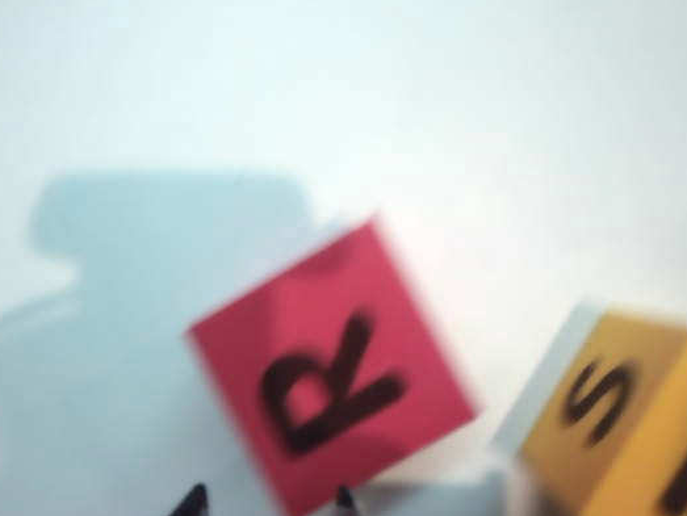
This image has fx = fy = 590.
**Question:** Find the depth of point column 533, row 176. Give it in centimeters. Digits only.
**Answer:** 18.2

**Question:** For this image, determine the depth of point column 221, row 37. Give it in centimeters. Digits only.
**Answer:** 18.4

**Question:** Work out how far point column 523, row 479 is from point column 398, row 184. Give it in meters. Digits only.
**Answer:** 0.099

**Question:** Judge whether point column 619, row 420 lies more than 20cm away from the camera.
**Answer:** No

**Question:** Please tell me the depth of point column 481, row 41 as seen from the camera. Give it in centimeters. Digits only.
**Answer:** 18.1

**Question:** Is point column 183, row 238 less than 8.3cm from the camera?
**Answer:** No

